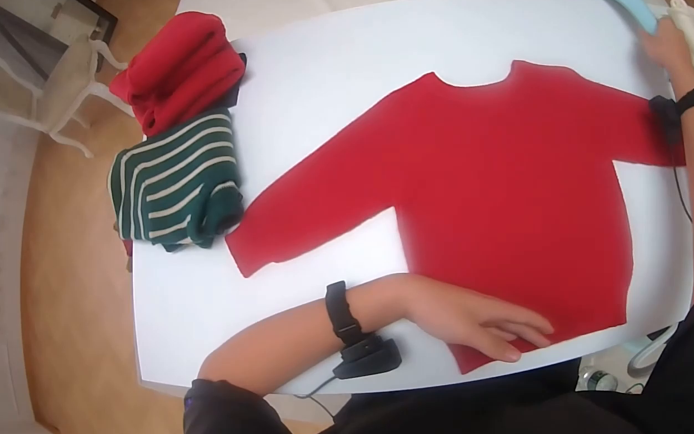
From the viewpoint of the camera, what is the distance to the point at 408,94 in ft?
1.469

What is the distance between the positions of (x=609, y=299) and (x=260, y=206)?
1.552 ft

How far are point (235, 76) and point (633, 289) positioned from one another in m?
0.669

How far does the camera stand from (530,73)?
0.411m

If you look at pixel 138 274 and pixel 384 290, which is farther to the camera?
pixel 138 274

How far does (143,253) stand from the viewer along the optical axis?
499mm

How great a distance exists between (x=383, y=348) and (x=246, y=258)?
0.724 feet

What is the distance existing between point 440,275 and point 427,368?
11.4 centimetres

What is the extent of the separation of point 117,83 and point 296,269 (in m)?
0.427

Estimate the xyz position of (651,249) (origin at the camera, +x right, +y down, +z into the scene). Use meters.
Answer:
(0.419, 0.045, 0.332)

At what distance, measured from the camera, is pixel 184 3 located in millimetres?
1076

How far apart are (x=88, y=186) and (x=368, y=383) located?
1814mm

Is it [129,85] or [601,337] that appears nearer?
[601,337]

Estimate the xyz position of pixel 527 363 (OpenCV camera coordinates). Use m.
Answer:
(0.221, 0.185, 0.357)

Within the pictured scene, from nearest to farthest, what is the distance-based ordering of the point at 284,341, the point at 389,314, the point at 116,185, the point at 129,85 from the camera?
1. the point at 389,314
2. the point at 284,341
3. the point at 129,85
4. the point at 116,185

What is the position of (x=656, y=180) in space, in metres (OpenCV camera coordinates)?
(0.430, -0.054, 0.330)

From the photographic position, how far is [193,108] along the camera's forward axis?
47.1 centimetres

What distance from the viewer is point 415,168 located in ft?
1.378

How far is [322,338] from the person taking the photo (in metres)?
0.372

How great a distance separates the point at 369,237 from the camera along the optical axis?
0.418 meters

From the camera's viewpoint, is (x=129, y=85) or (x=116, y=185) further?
(x=116, y=185)

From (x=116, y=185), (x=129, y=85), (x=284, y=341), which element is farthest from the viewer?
(x=116, y=185)

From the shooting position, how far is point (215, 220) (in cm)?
42.4
